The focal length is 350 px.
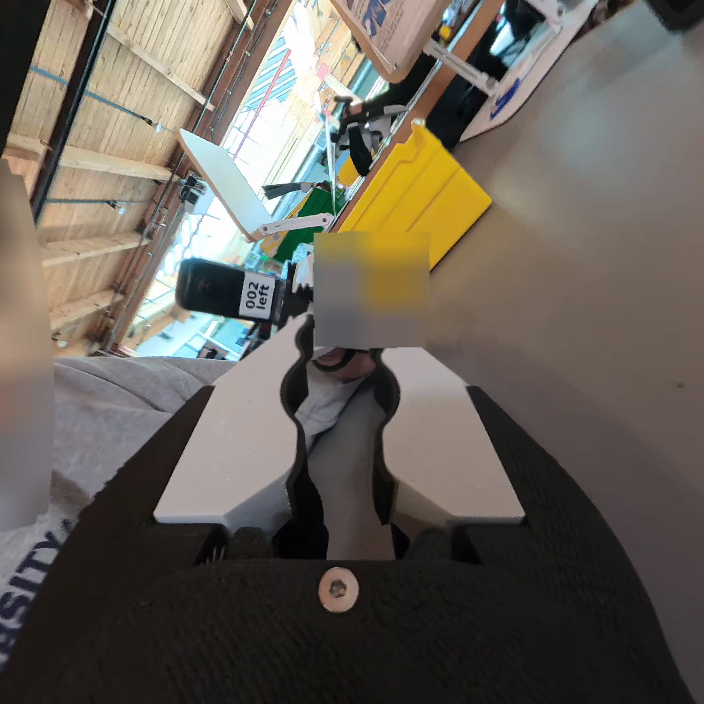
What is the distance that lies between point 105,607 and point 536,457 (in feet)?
0.268

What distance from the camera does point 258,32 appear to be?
481.7 cm

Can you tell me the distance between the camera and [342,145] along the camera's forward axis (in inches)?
33.76

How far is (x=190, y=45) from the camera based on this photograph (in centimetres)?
421.1

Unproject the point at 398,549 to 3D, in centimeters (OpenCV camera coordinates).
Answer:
(2.6, 11.2, 20.0)

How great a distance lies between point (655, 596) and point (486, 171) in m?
0.450

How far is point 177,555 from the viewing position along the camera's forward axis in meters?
0.058

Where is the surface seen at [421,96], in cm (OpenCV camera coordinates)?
(12.4, -46.7, 63.5)

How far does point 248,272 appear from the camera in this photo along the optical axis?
0.301 m

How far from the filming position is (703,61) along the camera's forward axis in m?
0.209

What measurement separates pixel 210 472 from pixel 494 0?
0.848m

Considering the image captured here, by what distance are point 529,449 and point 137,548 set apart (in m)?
0.079

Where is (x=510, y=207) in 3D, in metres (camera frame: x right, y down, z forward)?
(0.144, -0.132, 0.321)

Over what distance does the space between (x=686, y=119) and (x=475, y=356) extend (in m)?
0.171

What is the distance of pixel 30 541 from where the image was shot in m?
0.240

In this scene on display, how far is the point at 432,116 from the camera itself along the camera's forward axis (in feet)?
2.232

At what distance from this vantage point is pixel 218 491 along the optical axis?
68 millimetres

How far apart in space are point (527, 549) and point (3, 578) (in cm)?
32.6
